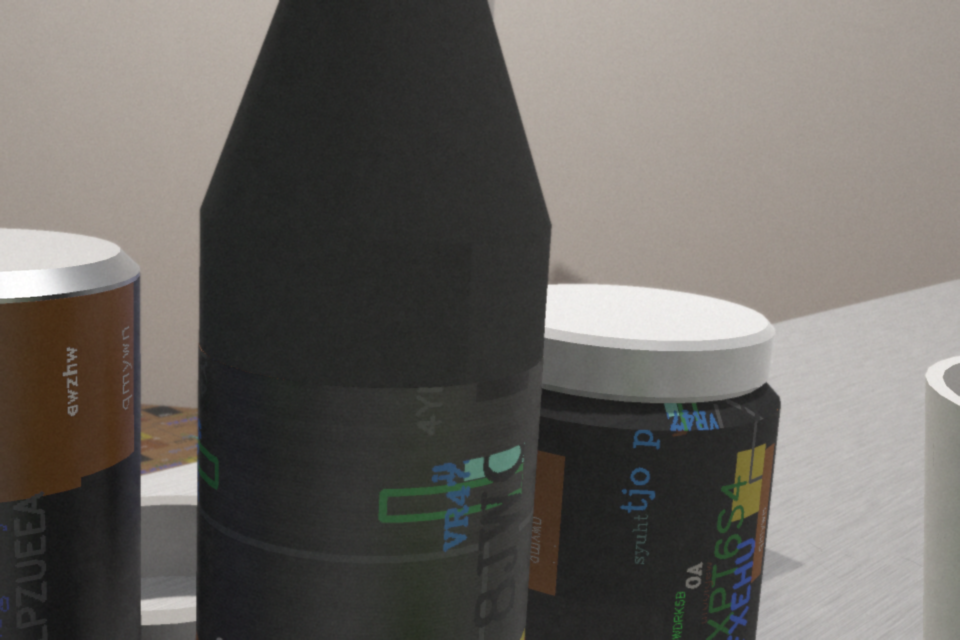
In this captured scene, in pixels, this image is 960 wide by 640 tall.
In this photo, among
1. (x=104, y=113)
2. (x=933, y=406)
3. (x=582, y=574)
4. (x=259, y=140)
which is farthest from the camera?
(x=104, y=113)

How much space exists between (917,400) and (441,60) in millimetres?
537

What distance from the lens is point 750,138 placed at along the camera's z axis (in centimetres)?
307.7

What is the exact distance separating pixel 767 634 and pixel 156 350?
3.112 metres

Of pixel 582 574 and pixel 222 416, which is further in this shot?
pixel 582 574

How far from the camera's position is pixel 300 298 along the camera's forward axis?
18.5cm

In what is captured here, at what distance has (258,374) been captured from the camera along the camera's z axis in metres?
0.191

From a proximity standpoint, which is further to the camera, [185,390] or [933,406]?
[185,390]

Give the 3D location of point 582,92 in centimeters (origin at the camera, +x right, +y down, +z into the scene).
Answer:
(25.9, -57.4, 309.2)

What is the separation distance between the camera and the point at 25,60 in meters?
3.204

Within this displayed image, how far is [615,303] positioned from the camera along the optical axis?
1.061ft

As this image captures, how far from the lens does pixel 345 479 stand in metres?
0.190

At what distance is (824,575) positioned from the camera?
0.419 m

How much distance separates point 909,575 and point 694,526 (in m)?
0.171

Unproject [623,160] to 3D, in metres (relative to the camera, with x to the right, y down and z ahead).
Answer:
(0.365, -0.405, 3.116)

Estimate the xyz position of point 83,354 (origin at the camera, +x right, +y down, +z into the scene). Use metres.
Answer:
(-0.076, 0.007, 0.235)

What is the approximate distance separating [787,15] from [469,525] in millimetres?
3016

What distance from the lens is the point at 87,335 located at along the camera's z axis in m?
0.235

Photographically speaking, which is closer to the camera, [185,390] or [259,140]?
[259,140]

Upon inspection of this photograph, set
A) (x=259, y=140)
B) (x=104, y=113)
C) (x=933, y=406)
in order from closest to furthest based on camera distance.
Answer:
(x=259, y=140)
(x=933, y=406)
(x=104, y=113)

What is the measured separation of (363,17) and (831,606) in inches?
11.08

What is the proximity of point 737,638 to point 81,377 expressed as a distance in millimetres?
172

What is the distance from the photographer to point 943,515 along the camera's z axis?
221 mm
